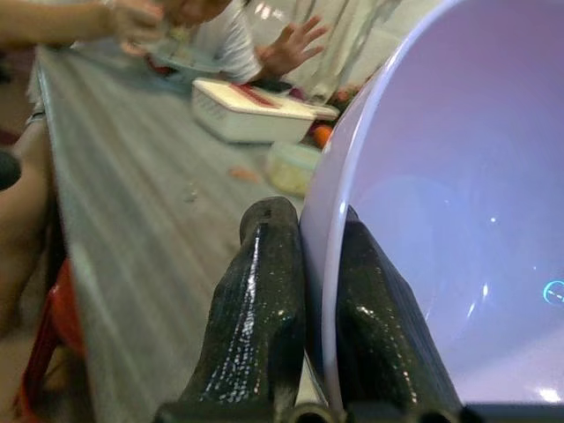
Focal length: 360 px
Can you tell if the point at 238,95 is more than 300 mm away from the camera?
yes

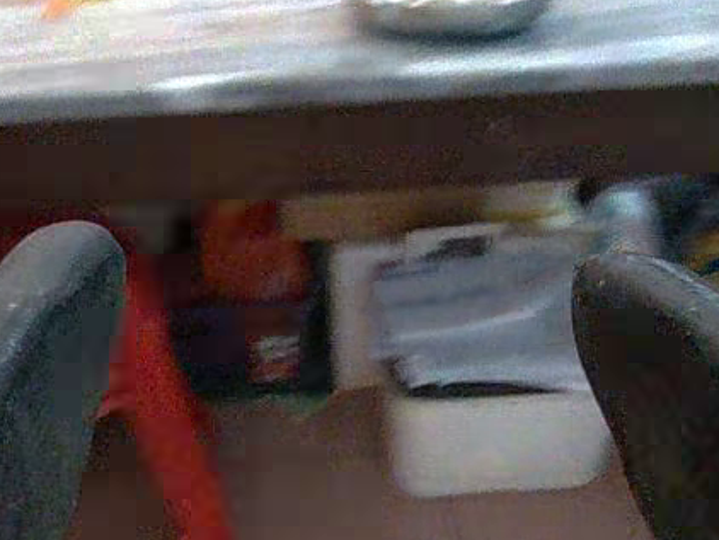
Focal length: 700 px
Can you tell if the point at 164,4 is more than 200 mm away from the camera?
yes

